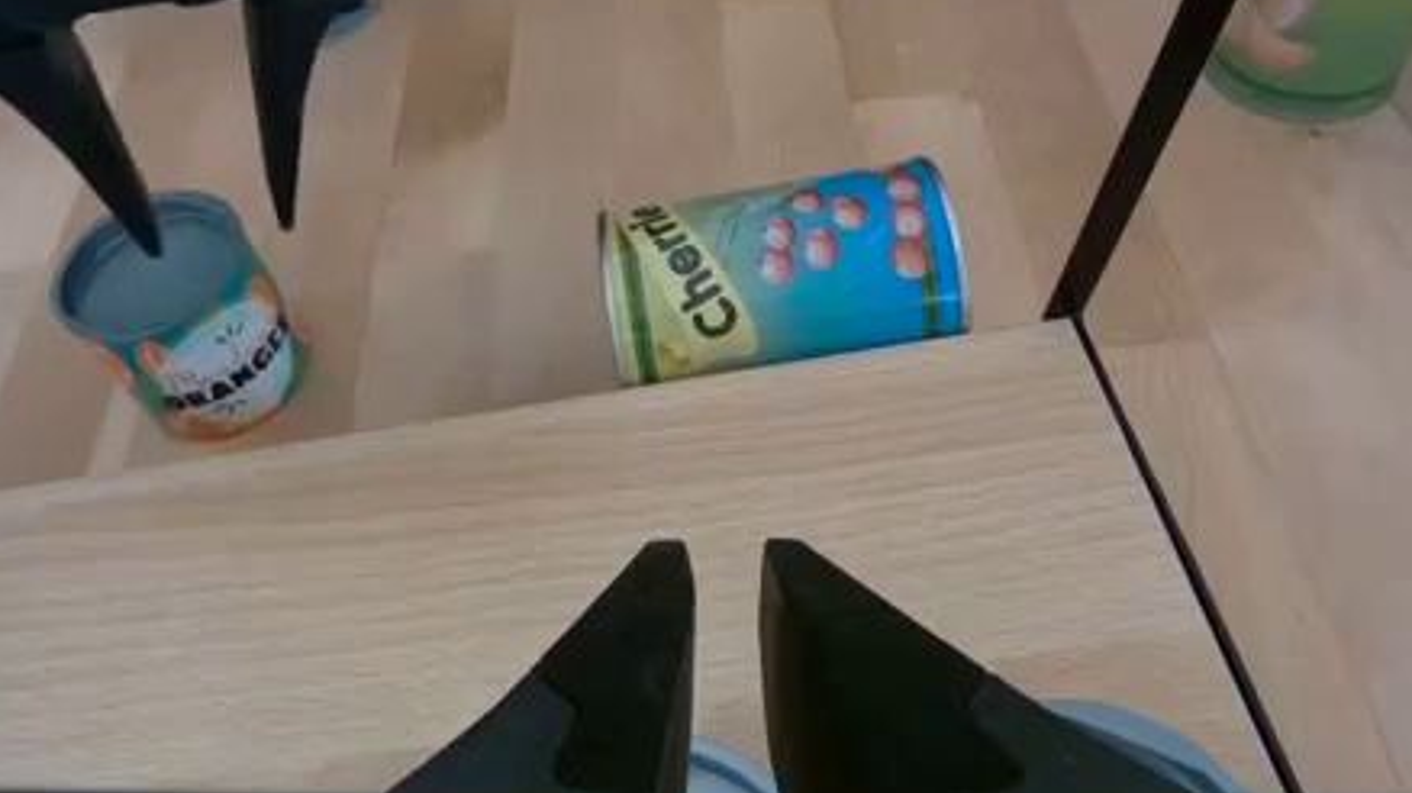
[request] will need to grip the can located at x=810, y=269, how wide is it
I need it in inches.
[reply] 2.0 inches.
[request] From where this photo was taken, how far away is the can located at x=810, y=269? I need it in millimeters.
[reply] 287 millimeters.
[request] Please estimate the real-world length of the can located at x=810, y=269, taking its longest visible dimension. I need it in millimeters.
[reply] 98 millimeters.
